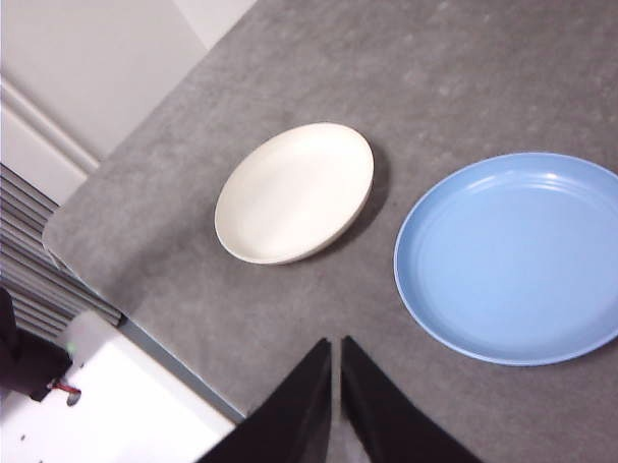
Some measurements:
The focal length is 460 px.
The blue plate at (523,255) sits 385 millimetres from the camera.
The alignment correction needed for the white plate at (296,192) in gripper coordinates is 44 millimetres to the left and 69 millimetres down.
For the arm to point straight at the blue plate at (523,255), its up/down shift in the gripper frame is 78 millimetres down.
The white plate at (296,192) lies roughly 431 millimetres from the fingertips.
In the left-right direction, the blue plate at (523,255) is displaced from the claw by 158 millimetres to the right.
